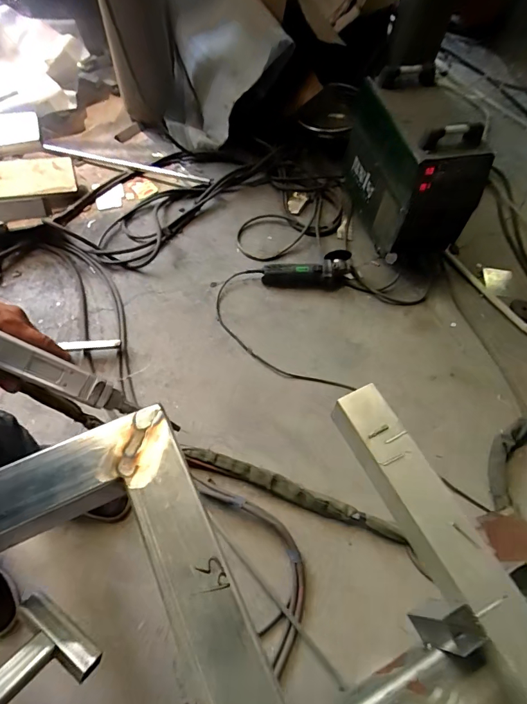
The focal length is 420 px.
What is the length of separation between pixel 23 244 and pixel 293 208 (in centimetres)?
94.8

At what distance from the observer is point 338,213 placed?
152.2cm

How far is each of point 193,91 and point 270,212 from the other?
701mm

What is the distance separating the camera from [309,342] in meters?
1.269

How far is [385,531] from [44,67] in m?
2.096

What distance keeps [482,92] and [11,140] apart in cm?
205.4

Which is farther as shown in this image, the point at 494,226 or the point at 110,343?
the point at 494,226

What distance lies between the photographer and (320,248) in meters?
1.464

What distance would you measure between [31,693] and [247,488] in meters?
0.575

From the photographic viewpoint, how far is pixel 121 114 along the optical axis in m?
1.756

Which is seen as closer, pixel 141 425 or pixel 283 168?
pixel 141 425

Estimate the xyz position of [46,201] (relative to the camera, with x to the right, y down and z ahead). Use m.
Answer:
(-0.750, -0.519, 1.437)

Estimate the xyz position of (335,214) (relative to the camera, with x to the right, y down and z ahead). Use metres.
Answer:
(0.267, -0.507, 1.536)

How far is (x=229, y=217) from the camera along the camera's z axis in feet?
4.939

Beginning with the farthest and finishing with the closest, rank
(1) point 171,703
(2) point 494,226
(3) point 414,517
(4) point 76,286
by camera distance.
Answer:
(2) point 494,226, (4) point 76,286, (1) point 171,703, (3) point 414,517

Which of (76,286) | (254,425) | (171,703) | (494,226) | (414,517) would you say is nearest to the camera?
(414,517)

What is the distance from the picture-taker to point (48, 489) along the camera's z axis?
32.4 cm

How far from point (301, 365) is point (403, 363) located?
0.302 meters

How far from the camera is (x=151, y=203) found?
1.510 metres

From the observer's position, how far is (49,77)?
1676 mm

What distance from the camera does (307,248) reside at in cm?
147.0

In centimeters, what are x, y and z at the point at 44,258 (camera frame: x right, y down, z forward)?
(-70.7, -30.2, 134.3)
